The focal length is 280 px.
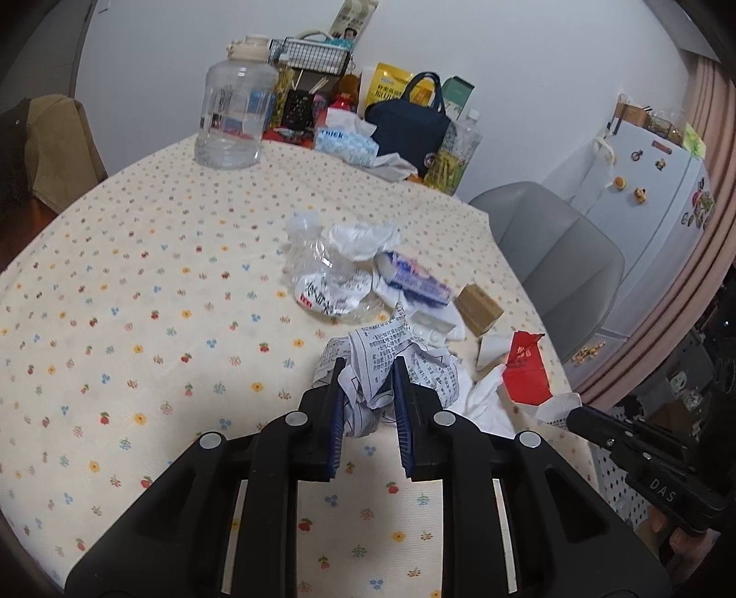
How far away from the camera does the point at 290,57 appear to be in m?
0.610

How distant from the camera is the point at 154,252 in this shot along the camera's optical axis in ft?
0.670

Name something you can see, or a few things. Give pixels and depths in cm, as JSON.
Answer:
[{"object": "crumpled printed paper", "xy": [386, 362], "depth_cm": 11.1}, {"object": "table", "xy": [138, 298], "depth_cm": 16.6}]

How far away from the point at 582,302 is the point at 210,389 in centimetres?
67.6

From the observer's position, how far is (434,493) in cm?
14.1

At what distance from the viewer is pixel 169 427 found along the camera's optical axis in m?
0.117

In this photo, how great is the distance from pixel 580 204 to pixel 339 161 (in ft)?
3.565

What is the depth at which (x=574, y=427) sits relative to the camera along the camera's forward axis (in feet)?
0.446

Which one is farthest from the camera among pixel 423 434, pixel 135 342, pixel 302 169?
pixel 302 169

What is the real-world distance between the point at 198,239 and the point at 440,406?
0.259 m

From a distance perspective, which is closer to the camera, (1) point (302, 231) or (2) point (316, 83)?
(1) point (302, 231)

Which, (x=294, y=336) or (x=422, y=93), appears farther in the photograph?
(x=422, y=93)

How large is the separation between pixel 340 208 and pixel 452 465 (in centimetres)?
35.8

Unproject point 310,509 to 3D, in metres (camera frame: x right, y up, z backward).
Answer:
(-0.030, -0.114, -0.116)

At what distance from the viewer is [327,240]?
8.85 inches

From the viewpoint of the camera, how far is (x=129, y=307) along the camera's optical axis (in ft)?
0.516

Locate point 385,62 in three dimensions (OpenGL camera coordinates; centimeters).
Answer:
(6.3, 80.8, -73.5)

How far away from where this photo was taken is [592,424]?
12.4 centimetres
